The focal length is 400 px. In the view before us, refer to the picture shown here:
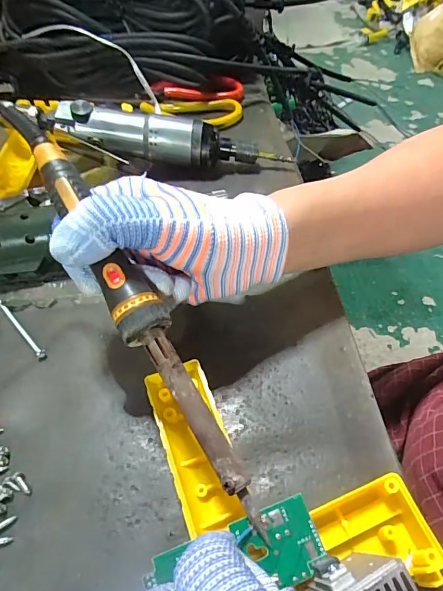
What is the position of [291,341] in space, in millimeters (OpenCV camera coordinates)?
(49, 33, 269)

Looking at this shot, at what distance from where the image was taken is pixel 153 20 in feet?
1.582

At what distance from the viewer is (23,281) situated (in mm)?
318

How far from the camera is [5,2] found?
47.9cm

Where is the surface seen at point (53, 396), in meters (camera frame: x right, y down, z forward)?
(-0.103, 0.064, 0.252)

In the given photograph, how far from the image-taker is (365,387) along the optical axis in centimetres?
24.3

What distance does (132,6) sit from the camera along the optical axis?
48.0 cm

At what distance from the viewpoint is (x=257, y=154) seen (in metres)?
0.397

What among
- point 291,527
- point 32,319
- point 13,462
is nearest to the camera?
point 291,527

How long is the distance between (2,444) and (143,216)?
0.511 feet

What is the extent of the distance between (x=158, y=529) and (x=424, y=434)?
22.7cm

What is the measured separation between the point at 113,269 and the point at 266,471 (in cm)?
13.6

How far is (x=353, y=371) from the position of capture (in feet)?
0.831

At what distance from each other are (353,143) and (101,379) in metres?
1.333

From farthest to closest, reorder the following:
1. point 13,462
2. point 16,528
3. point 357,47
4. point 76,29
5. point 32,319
point 357,47 > point 76,29 > point 32,319 > point 13,462 > point 16,528

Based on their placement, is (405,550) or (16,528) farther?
(16,528)

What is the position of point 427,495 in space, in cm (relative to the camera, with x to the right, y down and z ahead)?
(16.1, 15.7, 28.0)

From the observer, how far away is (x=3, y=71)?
488mm

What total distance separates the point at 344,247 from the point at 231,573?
211mm

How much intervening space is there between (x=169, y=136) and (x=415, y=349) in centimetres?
103.9

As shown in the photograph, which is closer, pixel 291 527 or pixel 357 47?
pixel 291 527

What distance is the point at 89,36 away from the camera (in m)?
0.454
